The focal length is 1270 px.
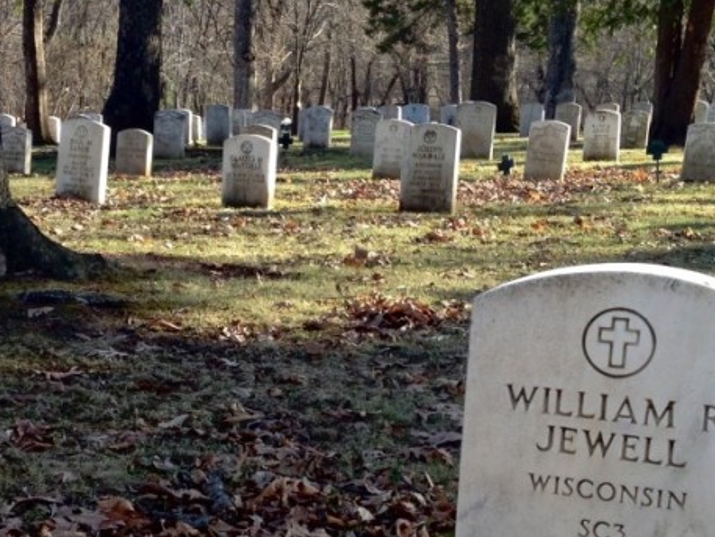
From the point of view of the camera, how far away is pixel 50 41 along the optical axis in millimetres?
55366

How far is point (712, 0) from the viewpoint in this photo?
91.1 feet

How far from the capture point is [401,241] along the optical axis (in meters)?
13.5

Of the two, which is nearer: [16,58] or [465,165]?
[465,165]

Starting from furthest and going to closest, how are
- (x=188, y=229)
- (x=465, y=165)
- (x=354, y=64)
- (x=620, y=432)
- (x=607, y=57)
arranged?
(x=607, y=57) → (x=354, y=64) → (x=465, y=165) → (x=188, y=229) → (x=620, y=432)

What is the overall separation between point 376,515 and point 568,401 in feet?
7.55

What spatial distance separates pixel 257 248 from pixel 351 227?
1.89 metres

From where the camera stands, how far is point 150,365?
26.0ft

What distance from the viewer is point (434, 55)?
70.5 m

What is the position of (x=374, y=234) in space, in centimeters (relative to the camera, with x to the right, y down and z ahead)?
(18, -37, 1395)

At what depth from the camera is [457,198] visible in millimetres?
17705

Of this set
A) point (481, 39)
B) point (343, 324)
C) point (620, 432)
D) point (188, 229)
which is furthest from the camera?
point (481, 39)

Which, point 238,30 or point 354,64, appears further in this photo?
point 354,64

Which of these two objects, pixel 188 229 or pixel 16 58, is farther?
pixel 16 58

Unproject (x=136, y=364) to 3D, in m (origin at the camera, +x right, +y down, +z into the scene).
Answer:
(-1.39, 0.60, 7.92)

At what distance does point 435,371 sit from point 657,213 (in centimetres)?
902

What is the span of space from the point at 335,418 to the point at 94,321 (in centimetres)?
248

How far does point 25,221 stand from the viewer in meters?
9.61

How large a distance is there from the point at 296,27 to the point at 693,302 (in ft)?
166

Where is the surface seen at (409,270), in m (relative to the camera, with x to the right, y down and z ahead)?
(0.47, 0.02, 11.83)

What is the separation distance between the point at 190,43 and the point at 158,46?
3623cm

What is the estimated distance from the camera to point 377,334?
30.1ft

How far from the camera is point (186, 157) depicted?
23.8m
